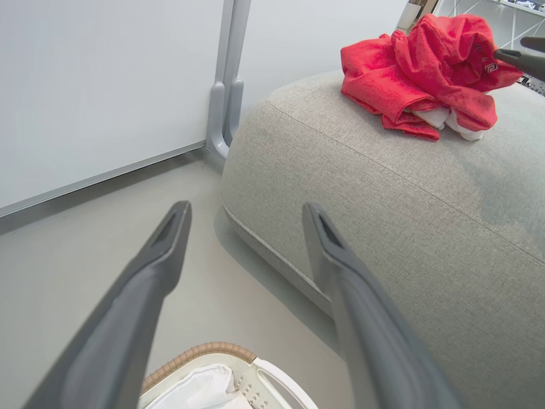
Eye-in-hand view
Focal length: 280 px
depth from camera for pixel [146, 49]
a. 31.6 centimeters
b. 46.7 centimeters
b
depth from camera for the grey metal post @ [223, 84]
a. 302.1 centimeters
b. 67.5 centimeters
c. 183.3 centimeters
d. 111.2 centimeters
b
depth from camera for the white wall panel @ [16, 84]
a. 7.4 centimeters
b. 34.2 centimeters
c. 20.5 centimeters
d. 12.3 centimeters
b
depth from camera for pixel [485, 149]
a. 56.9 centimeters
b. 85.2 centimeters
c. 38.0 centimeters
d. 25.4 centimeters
c
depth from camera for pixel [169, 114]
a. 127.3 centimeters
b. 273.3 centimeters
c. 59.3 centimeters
c
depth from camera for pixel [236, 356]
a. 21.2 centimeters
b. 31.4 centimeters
b
